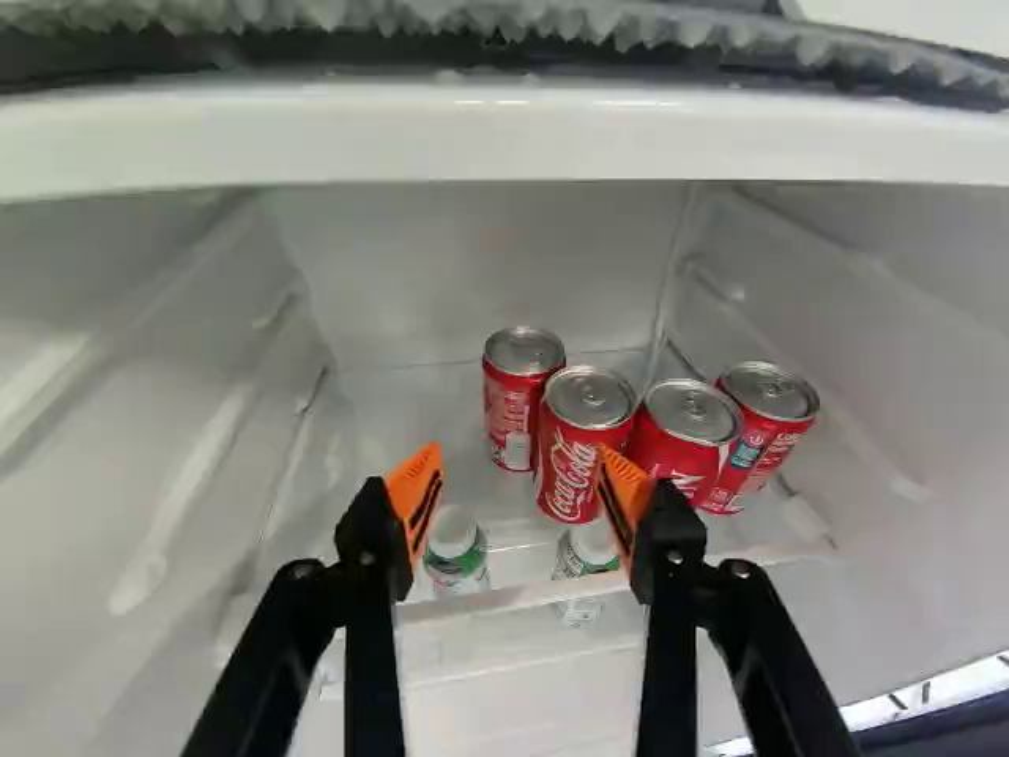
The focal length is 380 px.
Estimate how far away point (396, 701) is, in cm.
8.6
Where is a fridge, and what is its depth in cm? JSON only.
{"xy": [268, 259], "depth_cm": 29.3}
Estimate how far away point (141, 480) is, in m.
0.168
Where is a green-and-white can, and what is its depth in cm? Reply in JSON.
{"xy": [457, 543], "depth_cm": 30.0}
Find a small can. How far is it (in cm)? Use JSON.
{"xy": [524, 355], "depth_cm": 25.0}
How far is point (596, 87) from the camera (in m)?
0.077
